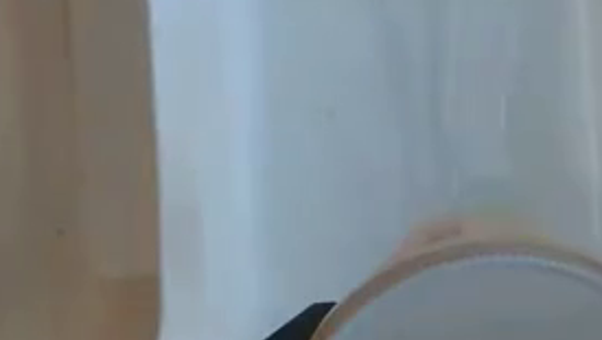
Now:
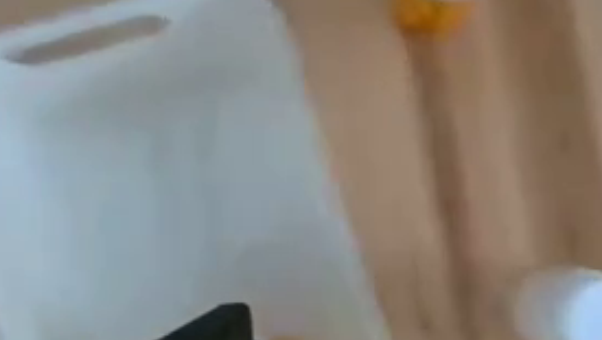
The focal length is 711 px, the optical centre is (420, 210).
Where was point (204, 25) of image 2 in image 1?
out of view
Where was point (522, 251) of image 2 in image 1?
out of view
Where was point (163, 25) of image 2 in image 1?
out of view
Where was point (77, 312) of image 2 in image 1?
[331, 213]
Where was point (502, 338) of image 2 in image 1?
out of view
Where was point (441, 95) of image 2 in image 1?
out of view
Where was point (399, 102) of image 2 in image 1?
out of view
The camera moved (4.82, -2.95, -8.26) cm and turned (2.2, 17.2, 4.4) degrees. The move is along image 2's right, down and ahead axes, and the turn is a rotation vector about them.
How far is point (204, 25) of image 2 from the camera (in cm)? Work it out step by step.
In image 1: out of view, so can't triangulate
Depth by eye ≈ 26.1 cm
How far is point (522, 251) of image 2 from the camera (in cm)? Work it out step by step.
In image 1: out of view, so can't triangulate
Depth by eye ≈ 34.1 cm
